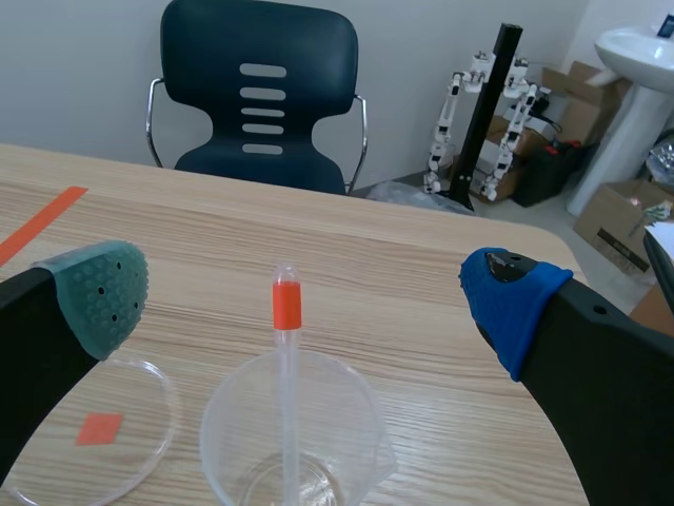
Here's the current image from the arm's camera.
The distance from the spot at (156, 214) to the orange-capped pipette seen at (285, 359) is 290 mm.
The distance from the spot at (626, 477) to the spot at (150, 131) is 1037 mm.
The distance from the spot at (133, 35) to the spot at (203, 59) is 270 mm.
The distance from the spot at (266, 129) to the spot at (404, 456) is 1002 mm.
